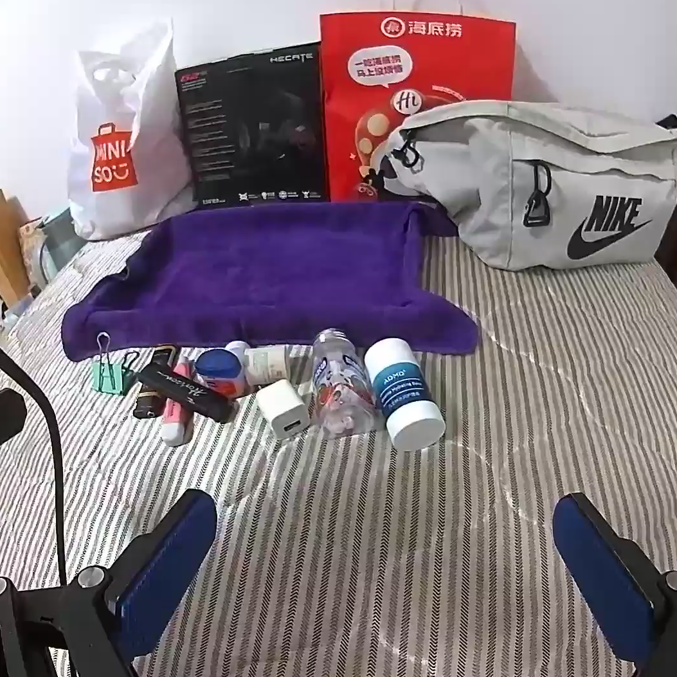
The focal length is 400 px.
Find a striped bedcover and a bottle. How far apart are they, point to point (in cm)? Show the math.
Striped bedcover: at (382, 611), depth ≈ 19.0 cm
Bottle: at (343, 396), depth ≈ 24.5 cm
Gap across the image ≈ 11.9 cm
Depth gap = 24.5 − 19.0 = 5.5 cm
Straight-line distance = √(gap across the image² + depth gap²) = √(11.9² + 5.5²) = 13.1 cm
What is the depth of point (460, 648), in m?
0.174
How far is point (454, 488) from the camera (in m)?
0.241
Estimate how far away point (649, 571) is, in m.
0.063
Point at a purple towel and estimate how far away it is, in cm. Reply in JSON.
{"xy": [282, 271], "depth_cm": 39.5}
